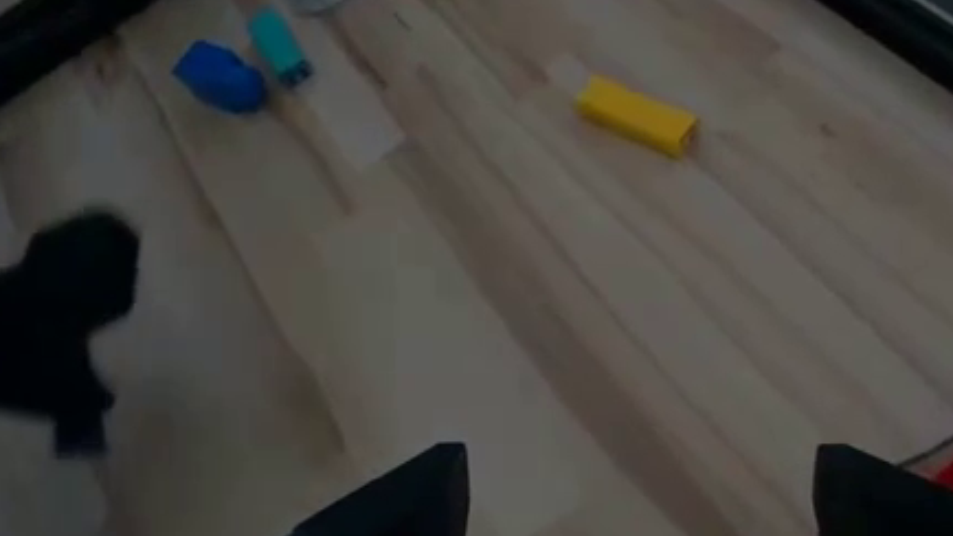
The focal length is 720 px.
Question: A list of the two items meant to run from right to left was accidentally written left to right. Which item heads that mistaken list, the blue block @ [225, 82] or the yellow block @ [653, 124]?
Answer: The blue block.

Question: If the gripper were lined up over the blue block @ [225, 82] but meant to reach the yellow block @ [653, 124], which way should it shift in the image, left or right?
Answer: Right.

